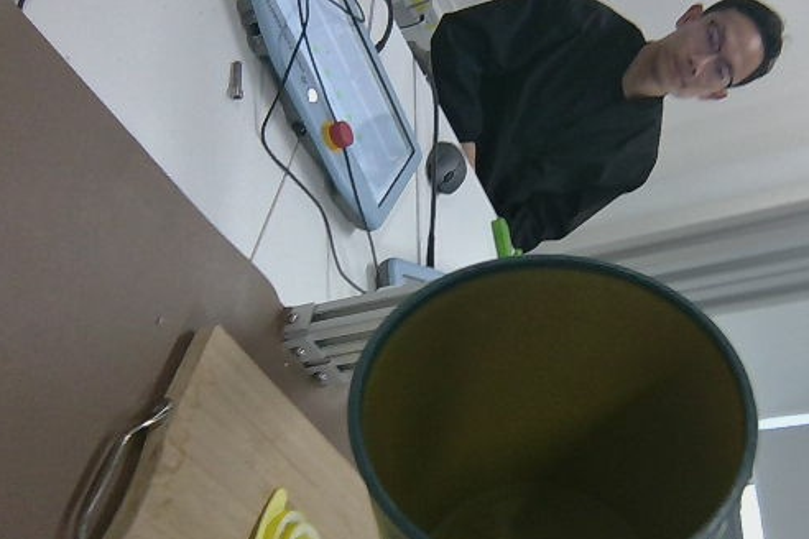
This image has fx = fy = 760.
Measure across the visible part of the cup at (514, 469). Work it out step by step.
Actual span ≈ 6.9 cm
Edges: (359, 469), (752, 469)
Apparent span = 752 - 359 = 393 px
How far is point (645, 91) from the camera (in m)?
1.728
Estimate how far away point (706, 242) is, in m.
0.474
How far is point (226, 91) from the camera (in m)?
0.745
